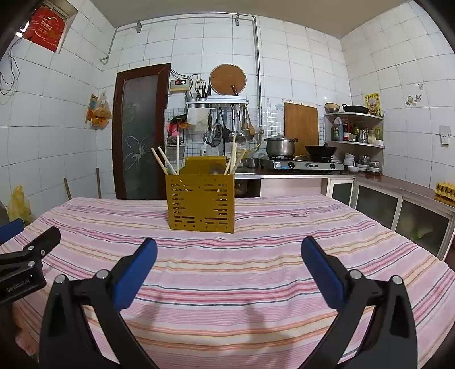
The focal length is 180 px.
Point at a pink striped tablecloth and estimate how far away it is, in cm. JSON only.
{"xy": [256, 272], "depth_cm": 24.1}
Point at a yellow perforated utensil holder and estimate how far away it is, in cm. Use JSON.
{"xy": [201, 202], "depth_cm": 37.6}
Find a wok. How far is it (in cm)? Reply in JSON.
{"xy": [320, 150], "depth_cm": 138.5}
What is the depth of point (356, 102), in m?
1.65
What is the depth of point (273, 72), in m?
1.58
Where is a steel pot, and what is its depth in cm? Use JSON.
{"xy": [280, 145], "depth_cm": 133.9}
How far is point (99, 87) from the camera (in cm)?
139.7
